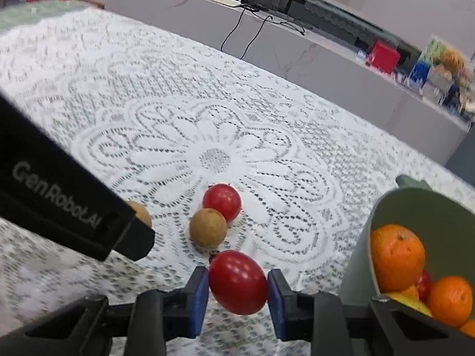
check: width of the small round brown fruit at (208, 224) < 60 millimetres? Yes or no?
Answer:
yes
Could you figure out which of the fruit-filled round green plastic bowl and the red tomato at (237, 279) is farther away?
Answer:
The fruit-filled round green plastic bowl, by depth.
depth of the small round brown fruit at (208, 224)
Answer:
The small round brown fruit at (208, 224) sits about 217 millimetres away.
